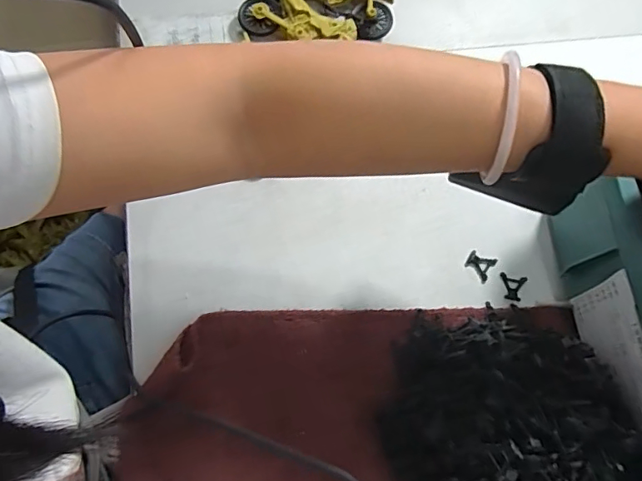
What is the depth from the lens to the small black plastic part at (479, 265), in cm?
39.0
